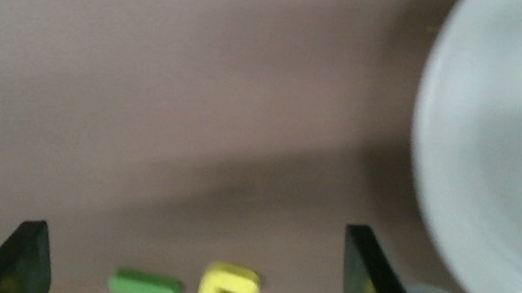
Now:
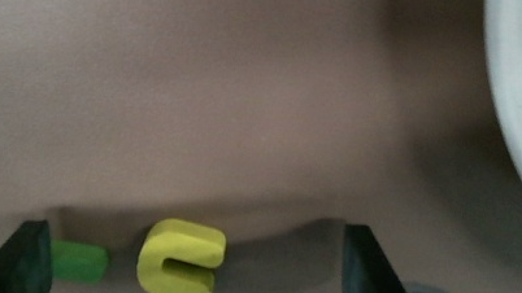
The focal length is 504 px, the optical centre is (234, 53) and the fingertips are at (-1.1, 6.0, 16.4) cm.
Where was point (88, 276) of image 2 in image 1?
out of view
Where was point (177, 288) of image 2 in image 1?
out of view
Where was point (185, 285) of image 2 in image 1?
out of view
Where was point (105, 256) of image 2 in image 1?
[178, 286]
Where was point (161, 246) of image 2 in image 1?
[214, 280]
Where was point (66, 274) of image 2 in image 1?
out of view
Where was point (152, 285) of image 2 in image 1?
out of view
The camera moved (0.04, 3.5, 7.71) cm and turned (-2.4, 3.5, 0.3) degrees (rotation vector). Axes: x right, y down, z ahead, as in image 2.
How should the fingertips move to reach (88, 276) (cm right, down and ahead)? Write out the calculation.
In image 1: out of view, so can't triangulate
Depth ≈ 14.9 cm
Right of the camera = (x − centre x) × depth ÷ focal length = (88 − 234) × 14.9 ÷ 504 = -4.3 cm
Down from the camera = (y − centre y) × depth ÷ focal length = (276 − 53) × 14.9 ÷ 504 = 6.6 cm
Offset = (right, down, depth) − fingertips = (-4.3, 6.6, 14.9) − (-1.1, 6.0, 16.4) = (-3.2, 0.6, -1.5) cm
Between the fingers? maybe
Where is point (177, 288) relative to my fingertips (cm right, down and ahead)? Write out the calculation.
In image 1: out of view, so can't triangulate
Depth ≈ 14.8 cm
Right of the camera = (x − centre x) × depth ÷ focal length = (177 − 234) × 14.8 ÷ 504 = -1.7 cm
Down from the camera = (y − centre y) × depth ÷ focal length = (288 − 53) × 14.8 ÷ 504 = 6.9 cm
Offset = (right, down, depth) − fingertips = (-1.7, 6.9, 14.8) − (-1.1, 6.0, 16.4) = (-0.6, 0.9, -1.6) cm
Between the fingers? yes
